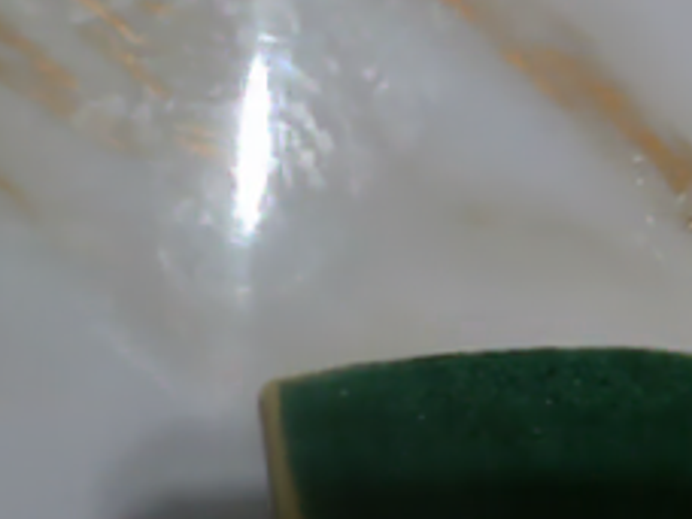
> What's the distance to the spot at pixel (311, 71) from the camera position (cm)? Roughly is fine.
Its depth is about 24 cm.
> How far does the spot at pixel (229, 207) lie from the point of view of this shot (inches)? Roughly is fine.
The depth is 9 in.
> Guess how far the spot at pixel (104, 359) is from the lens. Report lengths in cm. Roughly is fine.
Roughly 23 cm from the viewpoint.
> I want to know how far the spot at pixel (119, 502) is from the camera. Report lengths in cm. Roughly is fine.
Close to 23 cm.
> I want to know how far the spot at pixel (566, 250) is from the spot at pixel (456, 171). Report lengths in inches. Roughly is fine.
About 1 in, straight-line.
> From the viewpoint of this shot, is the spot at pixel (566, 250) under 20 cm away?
no
